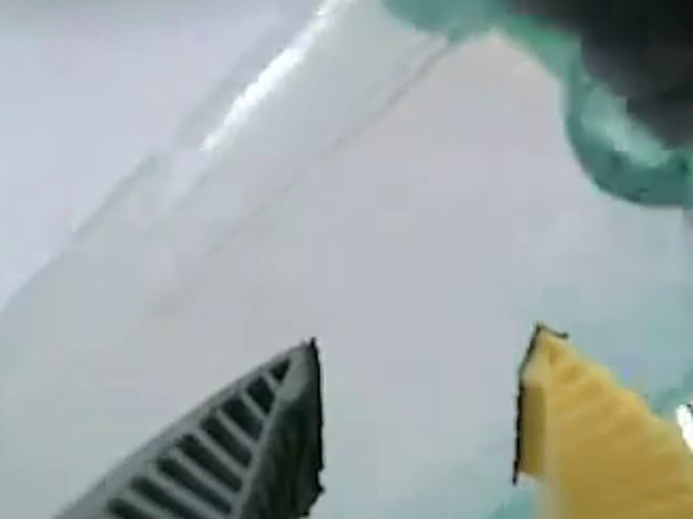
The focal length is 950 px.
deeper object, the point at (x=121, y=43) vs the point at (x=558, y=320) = The point at (x=121, y=43)
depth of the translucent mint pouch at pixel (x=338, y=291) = 33 centimetres
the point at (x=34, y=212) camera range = 37 centimetres
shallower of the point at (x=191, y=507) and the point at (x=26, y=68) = The point at (x=191, y=507)
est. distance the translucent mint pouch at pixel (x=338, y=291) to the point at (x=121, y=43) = 18 centimetres
